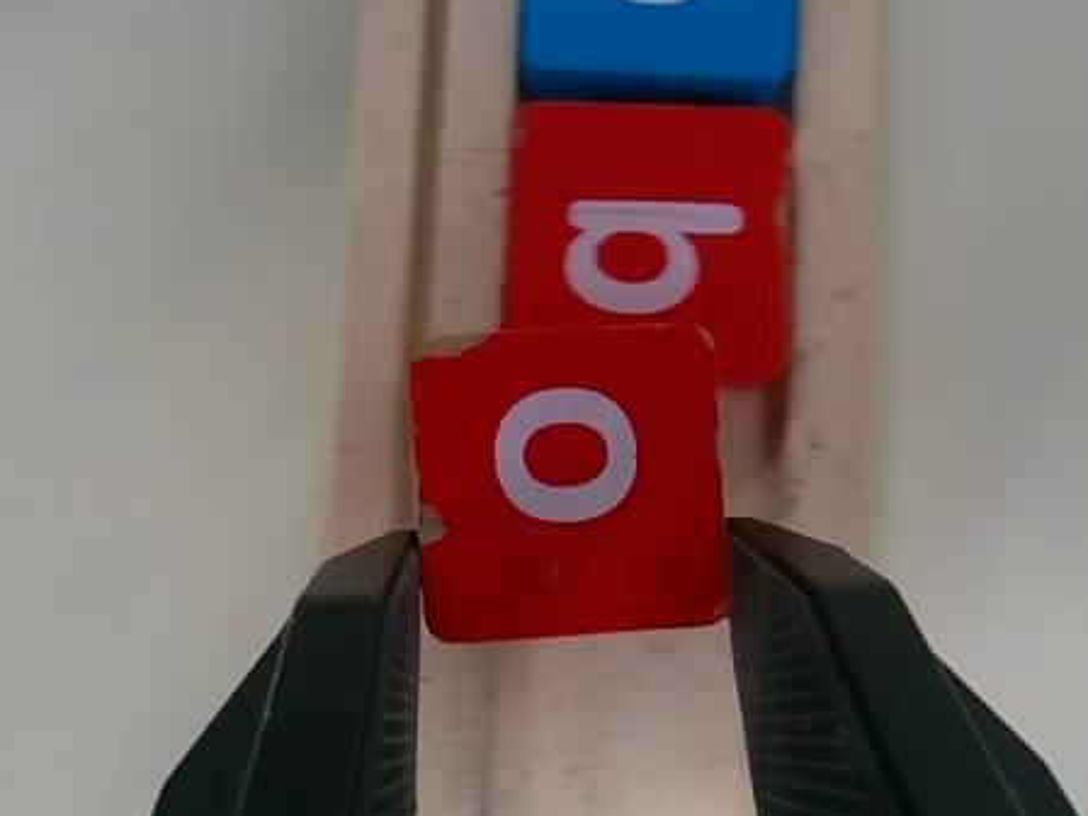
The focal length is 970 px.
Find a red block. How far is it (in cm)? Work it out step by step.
Location: (564, 440)
Opposite edges: (559, 332), (579, 633)
Span in the image = sqrt((579 - 559)**2 + (633 - 332)**2) = 302 px
Real span ~ 3.0 cm
Distance from the camera = focal length * real span / span in the image = 970 * 3.0 / 302 = 9.6 cm
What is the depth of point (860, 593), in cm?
7.5
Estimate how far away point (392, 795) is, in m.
0.072
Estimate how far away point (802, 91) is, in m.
0.115
